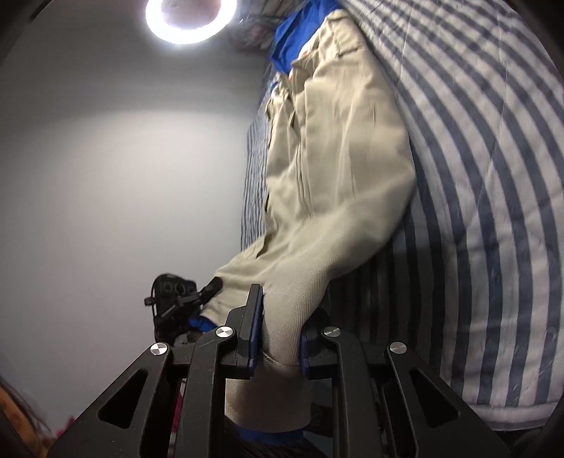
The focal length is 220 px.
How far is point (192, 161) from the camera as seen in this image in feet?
2.352

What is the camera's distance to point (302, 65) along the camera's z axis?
26.9 cm

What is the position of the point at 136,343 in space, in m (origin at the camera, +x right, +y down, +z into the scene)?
(-0.446, 0.349, 0.511)

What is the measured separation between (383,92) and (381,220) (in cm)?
10.9

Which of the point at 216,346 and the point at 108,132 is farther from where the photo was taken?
the point at 108,132

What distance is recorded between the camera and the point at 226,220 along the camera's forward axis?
71.9cm

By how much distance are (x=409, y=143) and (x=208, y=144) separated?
0.778m

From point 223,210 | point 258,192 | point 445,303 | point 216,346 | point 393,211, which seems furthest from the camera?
point 223,210

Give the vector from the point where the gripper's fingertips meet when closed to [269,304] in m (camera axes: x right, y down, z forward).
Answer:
(-0.005, -0.005, -0.036)

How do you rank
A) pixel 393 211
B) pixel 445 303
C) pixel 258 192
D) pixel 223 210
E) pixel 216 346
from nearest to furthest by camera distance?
pixel 216 346
pixel 445 303
pixel 393 211
pixel 258 192
pixel 223 210

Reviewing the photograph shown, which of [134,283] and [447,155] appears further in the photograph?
[134,283]

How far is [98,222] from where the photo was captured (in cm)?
53.6

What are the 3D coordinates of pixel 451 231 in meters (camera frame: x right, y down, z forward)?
(0.098, -0.001, 0.094)

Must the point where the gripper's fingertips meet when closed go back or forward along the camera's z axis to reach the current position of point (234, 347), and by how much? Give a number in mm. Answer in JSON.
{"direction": "back", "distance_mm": 57}

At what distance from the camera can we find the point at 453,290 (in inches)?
3.52

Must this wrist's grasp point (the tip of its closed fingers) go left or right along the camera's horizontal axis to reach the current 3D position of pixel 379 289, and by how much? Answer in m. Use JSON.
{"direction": "right", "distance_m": 0.076}

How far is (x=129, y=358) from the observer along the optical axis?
483 mm

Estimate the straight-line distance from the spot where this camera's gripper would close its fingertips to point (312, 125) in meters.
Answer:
0.187

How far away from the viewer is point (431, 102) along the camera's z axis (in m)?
0.100

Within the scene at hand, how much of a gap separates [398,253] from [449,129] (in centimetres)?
9.2

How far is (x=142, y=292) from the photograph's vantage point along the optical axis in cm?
56.2

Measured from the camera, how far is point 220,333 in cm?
7.5

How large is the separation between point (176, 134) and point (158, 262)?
49.0 centimetres

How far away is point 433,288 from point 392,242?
0.154ft

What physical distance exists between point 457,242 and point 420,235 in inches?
1.16

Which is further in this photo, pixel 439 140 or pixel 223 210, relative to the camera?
pixel 223 210

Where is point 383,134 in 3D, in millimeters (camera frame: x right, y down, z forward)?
(76, -72, 132)
